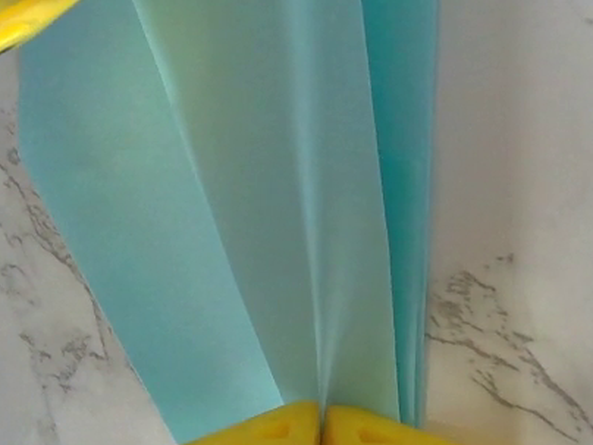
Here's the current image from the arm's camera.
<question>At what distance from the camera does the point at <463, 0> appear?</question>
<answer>7.4 cm</answer>
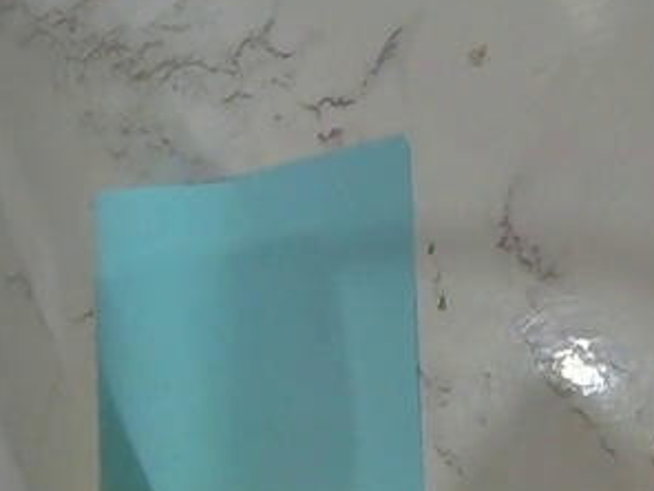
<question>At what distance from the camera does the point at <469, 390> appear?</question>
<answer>15.2 cm</answer>
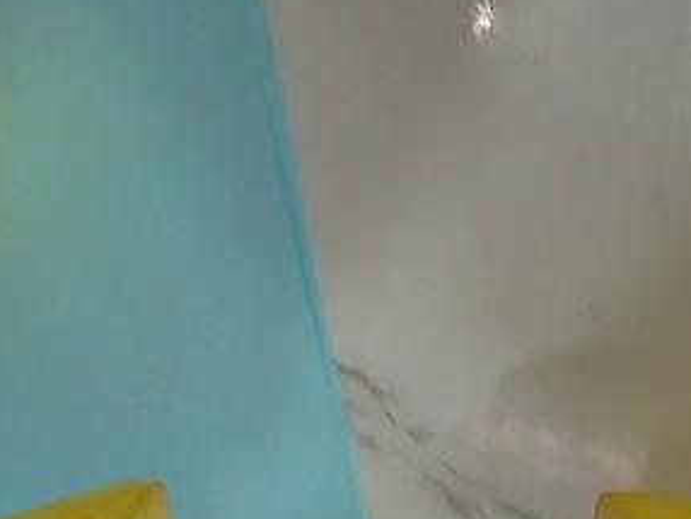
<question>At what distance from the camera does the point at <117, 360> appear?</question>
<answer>14.9 cm</answer>
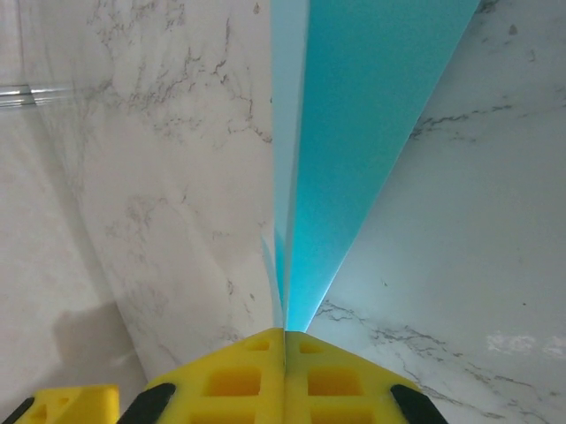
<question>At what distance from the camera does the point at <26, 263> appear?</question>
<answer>60.9 cm</answer>
